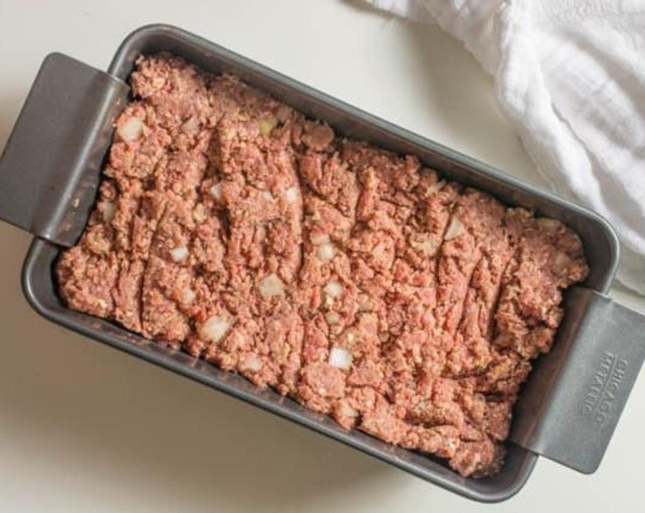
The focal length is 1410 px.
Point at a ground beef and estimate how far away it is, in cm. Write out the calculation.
Pixel: (319, 263)
Endpoints: (106, 170), (528, 360)
Span in the image = √((528 - 106)² + (360 - 170)²) = 463 px
Physical span ≈ 20.5 cm
Distance from the camera = focal length · physical span / span in the image = 1410 · 20.5 / 463 = 62.4 cm
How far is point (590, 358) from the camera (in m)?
0.600
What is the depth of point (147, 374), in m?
0.673
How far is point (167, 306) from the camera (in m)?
0.622
